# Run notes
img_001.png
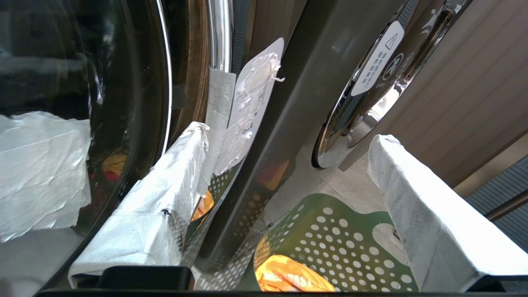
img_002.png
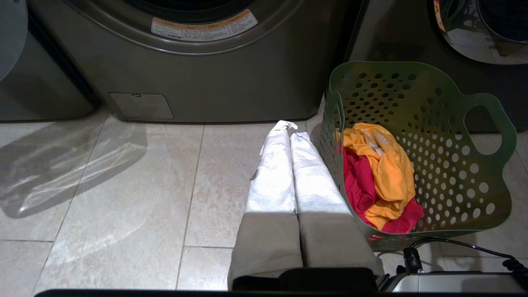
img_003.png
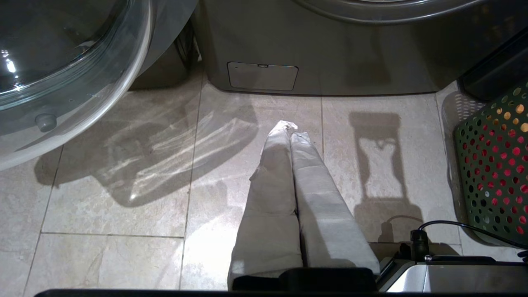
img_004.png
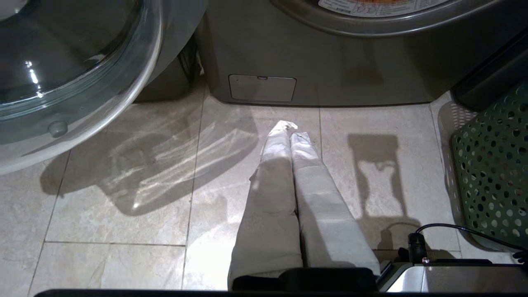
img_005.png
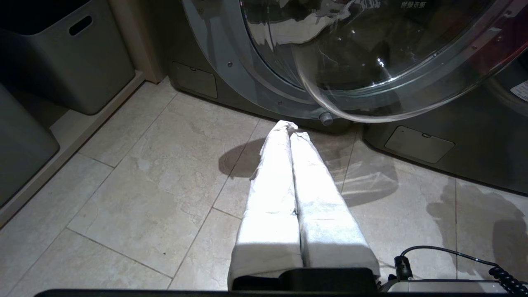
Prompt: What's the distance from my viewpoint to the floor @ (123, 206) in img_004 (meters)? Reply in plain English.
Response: Measured from the camera, the floor @ (123, 206) in img_004 is 0.663 metres away.

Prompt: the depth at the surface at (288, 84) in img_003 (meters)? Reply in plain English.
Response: The camera's distance to the surface at (288, 84) in img_003 comes out to 0.678 metres.

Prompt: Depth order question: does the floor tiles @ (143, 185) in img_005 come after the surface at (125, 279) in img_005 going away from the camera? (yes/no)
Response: Yes

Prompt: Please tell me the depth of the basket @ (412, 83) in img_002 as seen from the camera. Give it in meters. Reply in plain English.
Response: The basket @ (412, 83) in img_002 lies at roughly 0.641 metres from the camera.

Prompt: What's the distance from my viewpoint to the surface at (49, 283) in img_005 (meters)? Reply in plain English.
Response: The depth of the surface at (49, 283) in img_005 is 0.650 metres.

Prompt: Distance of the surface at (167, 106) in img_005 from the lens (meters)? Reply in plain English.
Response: The camera is separated from the surface at (167, 106) in img_005 by 0.967 metres.

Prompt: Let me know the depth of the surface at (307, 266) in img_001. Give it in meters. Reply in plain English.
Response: The distance from the camera to the surface at (307, 266) in img_001 is 0.625 metres.

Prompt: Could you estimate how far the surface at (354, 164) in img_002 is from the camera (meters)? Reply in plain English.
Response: The surface at (354, 164) in img_002 appears at a camera distance of 0.625 metres.

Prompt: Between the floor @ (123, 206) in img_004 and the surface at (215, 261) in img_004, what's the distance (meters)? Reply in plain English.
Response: Between the floor @ (123, 206) in img_004 and the surface at (215, 261) in img_004, the distance is 0.265 metres.

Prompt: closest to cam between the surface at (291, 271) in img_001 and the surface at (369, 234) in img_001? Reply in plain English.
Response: Between the surface at (291, 271) in img_001 and the surface at (369, 234) in img_001, the one that comes first in depth is the surface at (369, 234) in img_001.

